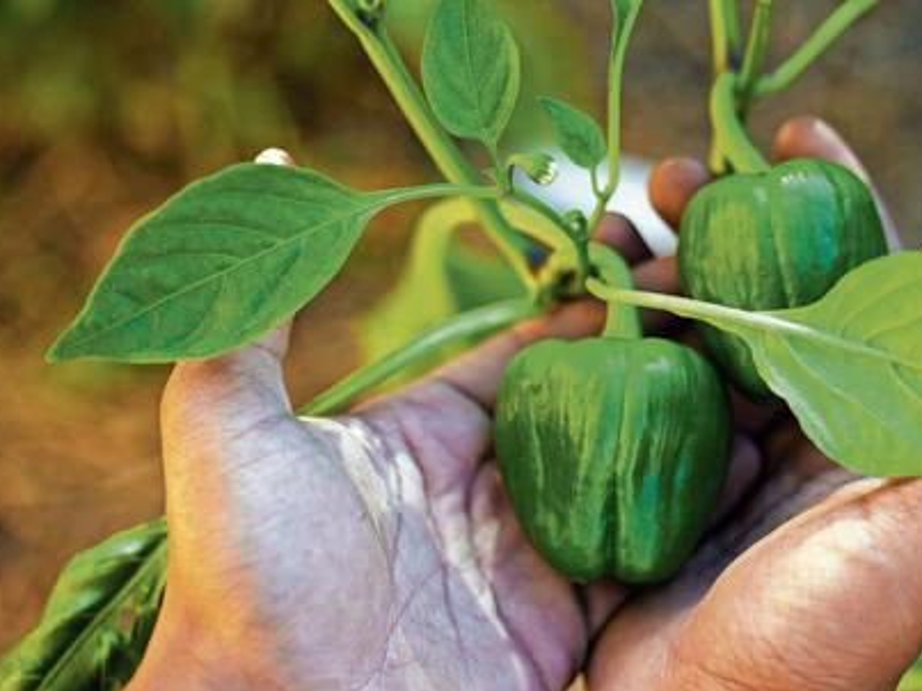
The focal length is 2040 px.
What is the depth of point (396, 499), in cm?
51.4
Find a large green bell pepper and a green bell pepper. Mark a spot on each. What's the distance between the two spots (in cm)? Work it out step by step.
Large green bell pepper: at (611, 451), depth ≈ 49.2 cm
Green bell pepper: at (774, 245), depth ≈ 49.6 cm
Difference in the image plane ≈ 6.4 cm
Depth difference = 49.6 − 49.2 = 0.4 cm
Distance = √(difference in the image plane² + depth difference²) = √(6.4² + 0.4²) = 6.4 cm
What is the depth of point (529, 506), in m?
0.507
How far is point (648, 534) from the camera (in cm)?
49.7
